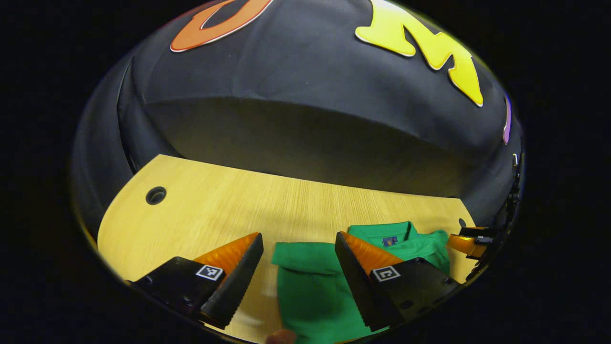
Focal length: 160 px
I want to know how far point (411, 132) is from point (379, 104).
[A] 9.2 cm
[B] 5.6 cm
A

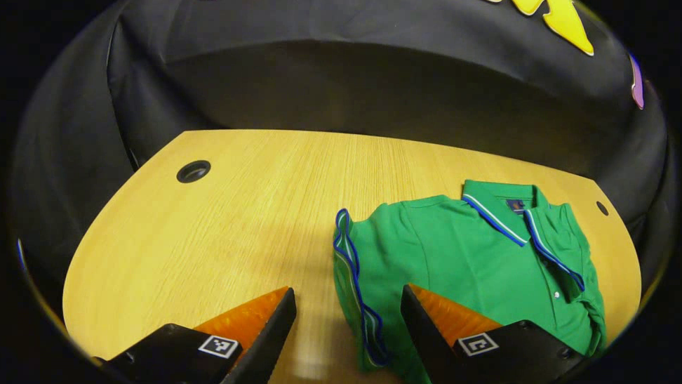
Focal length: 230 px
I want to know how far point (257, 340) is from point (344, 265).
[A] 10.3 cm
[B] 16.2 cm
A

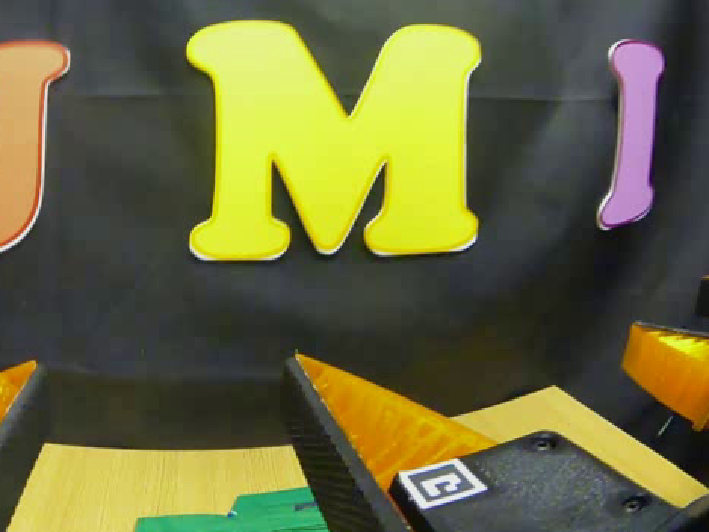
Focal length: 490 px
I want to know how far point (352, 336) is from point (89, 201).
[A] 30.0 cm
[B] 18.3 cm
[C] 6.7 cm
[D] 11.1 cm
A

